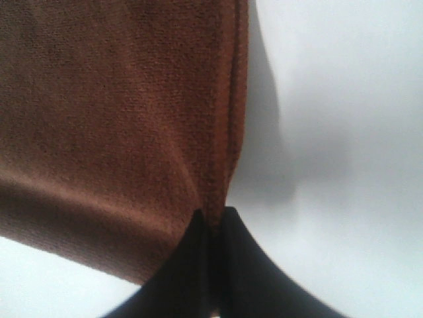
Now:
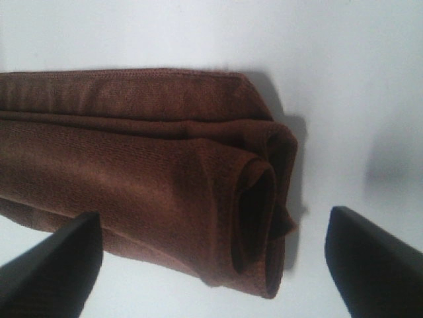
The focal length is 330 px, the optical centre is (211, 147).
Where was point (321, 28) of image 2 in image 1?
out of view
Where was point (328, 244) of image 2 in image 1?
on the gripper
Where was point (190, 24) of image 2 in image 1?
out of view
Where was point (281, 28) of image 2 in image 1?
out of view
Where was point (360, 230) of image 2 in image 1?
on the gripper
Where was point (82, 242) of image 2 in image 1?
on the gripper
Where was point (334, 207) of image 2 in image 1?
on the gripper
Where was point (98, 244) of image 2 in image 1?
on the gripper
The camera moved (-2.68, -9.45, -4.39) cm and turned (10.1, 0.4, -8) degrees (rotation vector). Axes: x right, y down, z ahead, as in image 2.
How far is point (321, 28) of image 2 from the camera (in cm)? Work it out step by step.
Same point in image 1: out of view, so can't triangulate
Estimated depth ≈ 15.4 cm
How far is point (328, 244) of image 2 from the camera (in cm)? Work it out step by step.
Same point in image 1: it moves with the camera, so can't triangulate
Estimated depth ≈ 12.0 cm
